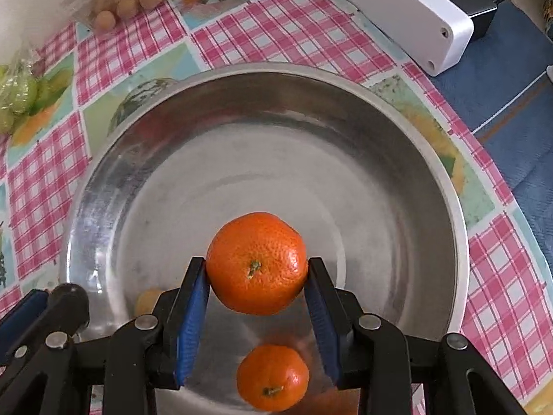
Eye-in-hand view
From the camera's point of view, which is nearer: the tangerine at (256, 258) or the steel bowl?
tangerine

Tell me the distance between the steel bowl at (302, 145) and the tangerine at (256, 258). [inches] Digits only.
3.8

What's the actual width across the tangerine at (256, 258)? [inches] Digits only.
1.5

